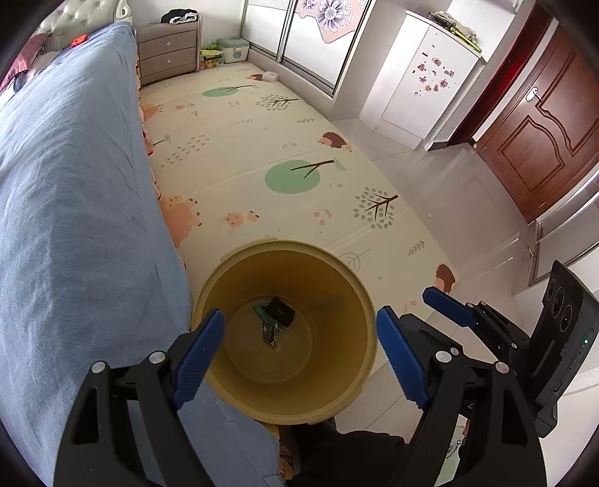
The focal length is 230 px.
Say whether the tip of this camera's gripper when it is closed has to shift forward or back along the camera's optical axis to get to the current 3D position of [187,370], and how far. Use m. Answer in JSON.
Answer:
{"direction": "back", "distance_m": 0.061}

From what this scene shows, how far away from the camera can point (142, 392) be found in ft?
0.161

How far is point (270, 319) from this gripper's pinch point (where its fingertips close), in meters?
0.452

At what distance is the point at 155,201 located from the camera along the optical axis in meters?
0.377

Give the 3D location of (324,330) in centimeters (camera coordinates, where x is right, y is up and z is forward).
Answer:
(5.5, -18.2, 50.6)

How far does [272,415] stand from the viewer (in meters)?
0.258

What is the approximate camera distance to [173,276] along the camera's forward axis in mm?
282

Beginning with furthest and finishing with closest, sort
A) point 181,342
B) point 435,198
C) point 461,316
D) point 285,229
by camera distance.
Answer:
point 435,198 > point 285,229 > point 461,316 > point 181,342

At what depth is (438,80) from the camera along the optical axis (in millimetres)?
726

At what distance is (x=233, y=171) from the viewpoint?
76.1cm

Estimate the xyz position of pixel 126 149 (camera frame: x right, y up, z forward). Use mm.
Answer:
(-282, 164, 267)

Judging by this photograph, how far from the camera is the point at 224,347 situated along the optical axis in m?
0.502

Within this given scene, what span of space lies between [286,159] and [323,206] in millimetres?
251

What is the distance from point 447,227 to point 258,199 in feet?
2.873

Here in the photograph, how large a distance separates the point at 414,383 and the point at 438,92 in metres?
1.269

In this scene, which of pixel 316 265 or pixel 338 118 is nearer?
pixel 316 265

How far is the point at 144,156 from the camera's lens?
41.2 centimetres

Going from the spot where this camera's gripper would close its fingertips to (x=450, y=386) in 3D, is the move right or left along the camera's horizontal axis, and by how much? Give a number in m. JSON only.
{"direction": "right", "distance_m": 0.049}

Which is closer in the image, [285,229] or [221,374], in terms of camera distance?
[221,374]

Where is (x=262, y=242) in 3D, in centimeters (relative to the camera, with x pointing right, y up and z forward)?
(-6.2, 1.4, 37.0)

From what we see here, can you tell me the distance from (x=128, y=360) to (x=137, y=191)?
0.275 metres

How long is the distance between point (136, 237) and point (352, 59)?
1.096 metres

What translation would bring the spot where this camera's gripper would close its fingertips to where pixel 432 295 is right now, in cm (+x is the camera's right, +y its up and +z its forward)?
(12.0, -0.5, 5.1)

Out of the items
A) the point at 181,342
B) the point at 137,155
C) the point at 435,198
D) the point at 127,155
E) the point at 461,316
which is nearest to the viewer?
the point at 181,342

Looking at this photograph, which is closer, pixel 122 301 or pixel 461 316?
pixel 122 301

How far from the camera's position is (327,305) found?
470 millimetres

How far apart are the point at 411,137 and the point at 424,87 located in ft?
1.107
